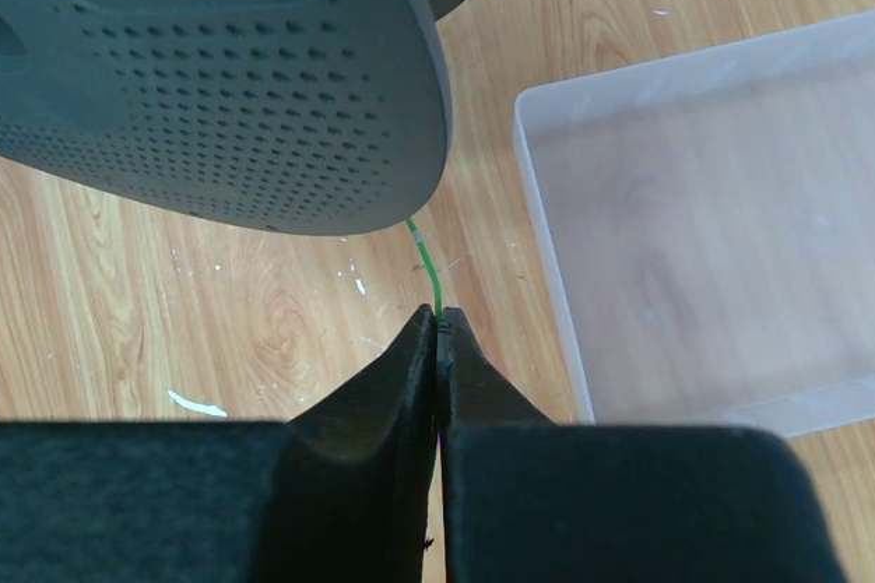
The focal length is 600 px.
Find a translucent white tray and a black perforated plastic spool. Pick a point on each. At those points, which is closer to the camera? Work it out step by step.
Translucent white tray: at (794, 183), depth ≈ 31.3 cm
Black perforated plastic spool: at (193, 55), depth ≈ 8.9 cm
Compare the depths: 8.9 < 31.3
Answer: black perforated plastic spool
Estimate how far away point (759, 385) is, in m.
0.303
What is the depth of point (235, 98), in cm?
9.7
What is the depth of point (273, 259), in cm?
32.3
